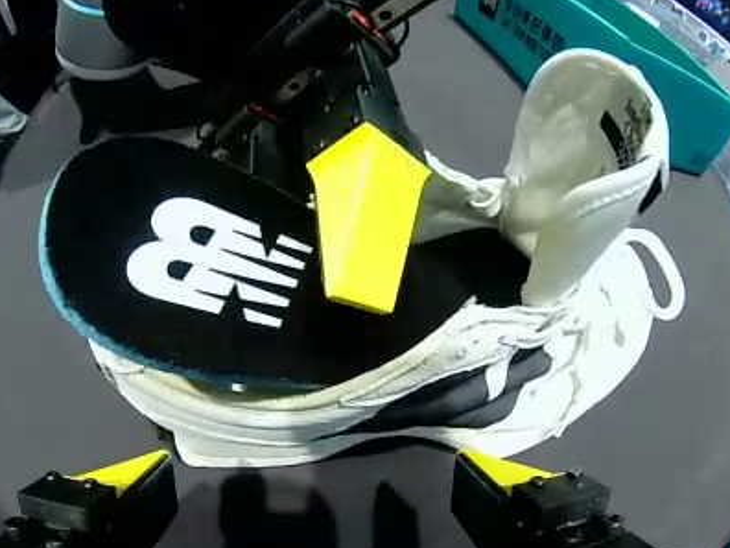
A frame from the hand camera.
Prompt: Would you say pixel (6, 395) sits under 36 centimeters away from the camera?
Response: Yes.

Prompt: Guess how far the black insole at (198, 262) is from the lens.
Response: 7.6 centimeters.

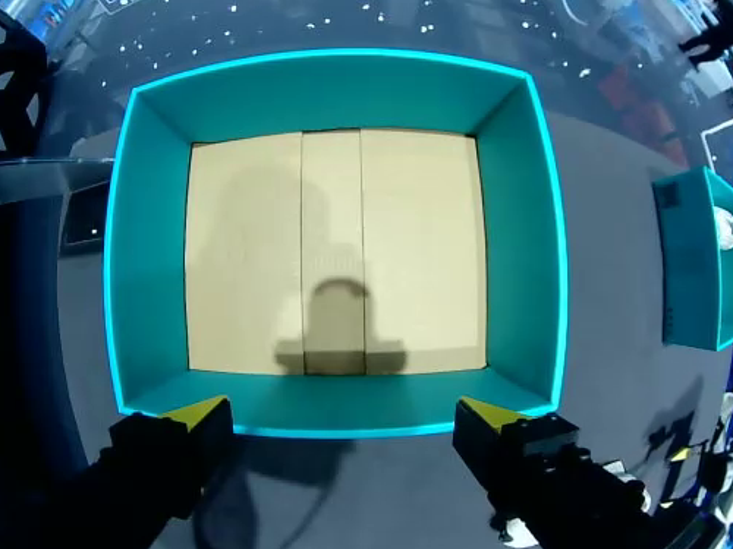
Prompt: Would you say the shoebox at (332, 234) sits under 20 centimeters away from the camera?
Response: No.

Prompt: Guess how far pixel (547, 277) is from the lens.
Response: 22.7 centimeters.

